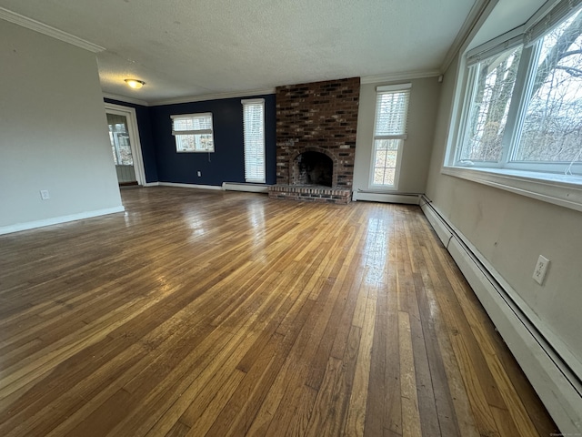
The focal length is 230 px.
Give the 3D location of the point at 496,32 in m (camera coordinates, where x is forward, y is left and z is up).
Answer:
(2.26, -2.06, 1.86)

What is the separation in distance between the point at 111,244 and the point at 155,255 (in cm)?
72

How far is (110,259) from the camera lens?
212 cm

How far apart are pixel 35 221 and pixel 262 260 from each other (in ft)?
11.1

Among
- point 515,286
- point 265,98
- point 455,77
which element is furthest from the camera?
point 265,98

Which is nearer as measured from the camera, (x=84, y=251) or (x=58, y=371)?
(x=58, y=371)

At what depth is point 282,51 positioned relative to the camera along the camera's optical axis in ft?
11.3

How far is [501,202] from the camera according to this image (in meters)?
1.57

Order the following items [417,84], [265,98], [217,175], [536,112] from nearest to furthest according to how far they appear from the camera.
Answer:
[536,112]
[417,84]
[265,98]
[217,175]

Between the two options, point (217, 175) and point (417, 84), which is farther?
point (217, 175)

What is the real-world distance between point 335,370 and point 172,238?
2396mm

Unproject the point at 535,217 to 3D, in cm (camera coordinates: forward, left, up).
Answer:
(120, -130, 1)

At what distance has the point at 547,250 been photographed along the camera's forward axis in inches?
42.3

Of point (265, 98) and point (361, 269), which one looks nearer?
point (361, 269)

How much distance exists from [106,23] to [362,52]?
3410 mm

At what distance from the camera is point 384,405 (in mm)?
875

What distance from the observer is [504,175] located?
1529 mm

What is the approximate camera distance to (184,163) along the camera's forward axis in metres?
6.97

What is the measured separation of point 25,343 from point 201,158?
20.2 ft

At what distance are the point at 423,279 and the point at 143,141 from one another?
816cm

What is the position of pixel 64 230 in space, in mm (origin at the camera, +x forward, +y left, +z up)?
(2977, 2991, -162)

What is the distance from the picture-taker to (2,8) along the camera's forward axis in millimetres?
2518

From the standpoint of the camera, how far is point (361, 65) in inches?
155
